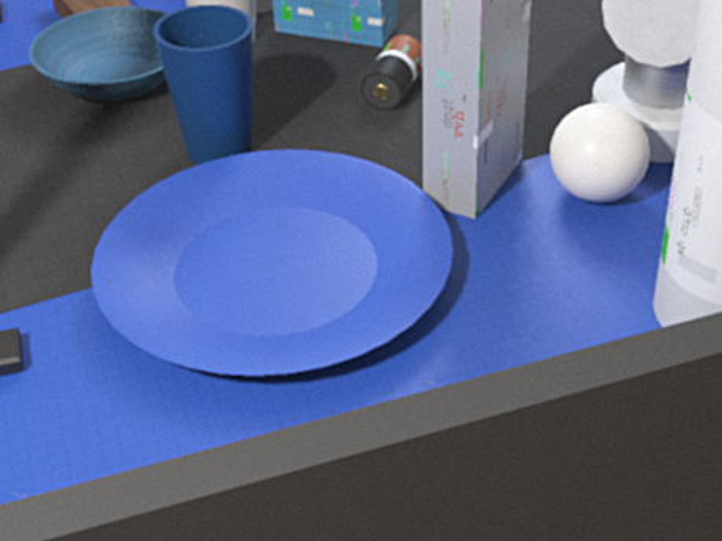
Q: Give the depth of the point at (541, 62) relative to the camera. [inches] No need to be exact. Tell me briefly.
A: The camera sees the point at (541, 62) at a depth of 38 inches.
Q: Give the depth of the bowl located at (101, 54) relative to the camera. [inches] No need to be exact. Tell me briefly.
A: The camera sees the bowl located at (101, 54) at a depth of 38 inches.
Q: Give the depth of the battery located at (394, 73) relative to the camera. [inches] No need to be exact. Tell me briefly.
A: The camera sees the battery located at (394, 73) at a depth of 35 inches.
